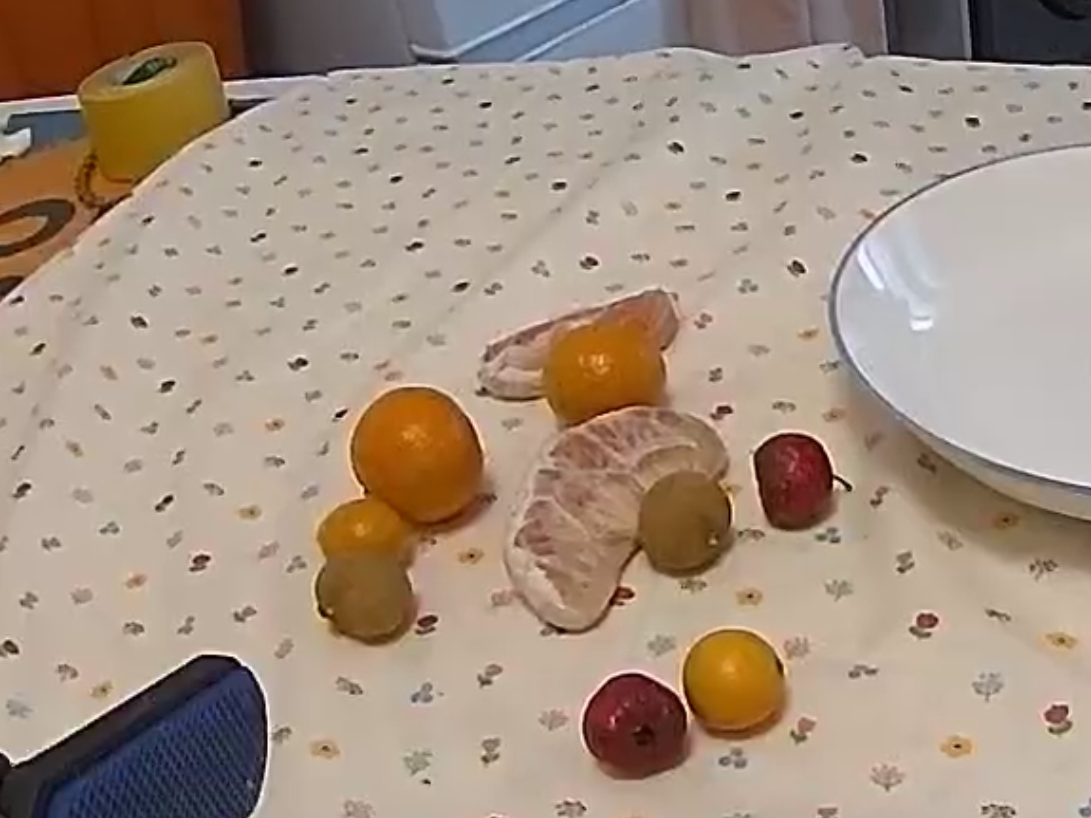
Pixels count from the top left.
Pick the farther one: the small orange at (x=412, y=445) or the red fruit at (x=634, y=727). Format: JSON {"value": "small orange"}
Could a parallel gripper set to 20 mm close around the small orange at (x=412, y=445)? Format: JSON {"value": false}
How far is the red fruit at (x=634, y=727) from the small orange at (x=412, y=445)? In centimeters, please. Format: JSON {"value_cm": 12.8}
